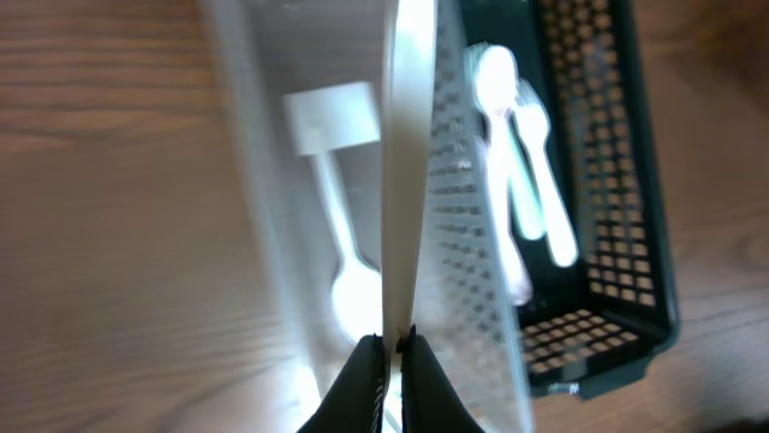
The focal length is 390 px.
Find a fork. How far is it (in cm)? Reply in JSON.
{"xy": [532, 120], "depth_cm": 31.3}
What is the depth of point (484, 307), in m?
0.247
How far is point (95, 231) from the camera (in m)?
0.259
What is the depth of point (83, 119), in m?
0.255
